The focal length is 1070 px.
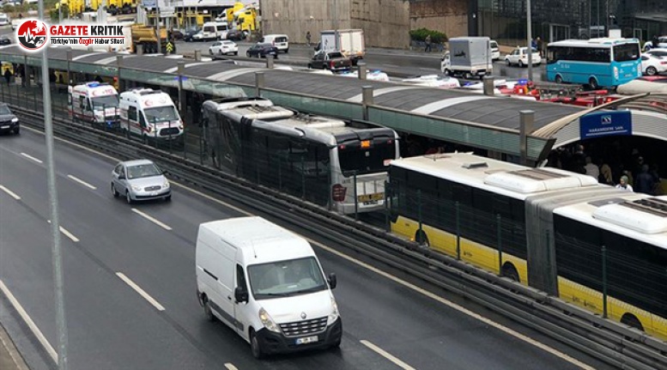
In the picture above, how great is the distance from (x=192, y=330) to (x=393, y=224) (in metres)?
6.88

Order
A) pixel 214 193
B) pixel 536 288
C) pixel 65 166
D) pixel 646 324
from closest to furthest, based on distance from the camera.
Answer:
pixel 646 324, pixel 536 288, pixel 214 193, pixel 65 166

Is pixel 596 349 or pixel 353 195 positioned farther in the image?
pixel 353 195

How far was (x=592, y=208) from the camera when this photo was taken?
20266 millimetres

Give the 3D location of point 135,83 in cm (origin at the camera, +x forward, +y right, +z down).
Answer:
(6147, -1136, -580)

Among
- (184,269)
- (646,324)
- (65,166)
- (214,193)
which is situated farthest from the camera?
(65,166)

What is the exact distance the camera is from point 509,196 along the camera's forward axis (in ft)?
73.1

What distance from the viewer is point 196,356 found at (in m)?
20.1

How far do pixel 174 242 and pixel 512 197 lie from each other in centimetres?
1139

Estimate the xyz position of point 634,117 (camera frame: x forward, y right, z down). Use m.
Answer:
(26.59, 7.46, -1.68)

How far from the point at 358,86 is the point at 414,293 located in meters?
16.4

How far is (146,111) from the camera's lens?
46250 mm

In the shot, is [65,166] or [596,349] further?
[65,166]

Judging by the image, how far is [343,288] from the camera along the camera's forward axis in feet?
80.4

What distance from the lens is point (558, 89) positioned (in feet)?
159

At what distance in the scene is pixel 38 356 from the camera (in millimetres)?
20828

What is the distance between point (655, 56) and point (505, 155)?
41.2 m

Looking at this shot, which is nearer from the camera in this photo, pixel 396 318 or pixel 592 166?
pixel 396 318

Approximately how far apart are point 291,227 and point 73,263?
6.34 meters

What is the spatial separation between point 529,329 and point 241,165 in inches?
671

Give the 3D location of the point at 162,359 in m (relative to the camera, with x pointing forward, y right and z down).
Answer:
(20.09, -3.20, 3.26)

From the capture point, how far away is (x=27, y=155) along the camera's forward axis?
4800cm

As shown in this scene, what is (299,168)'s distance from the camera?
3153cm
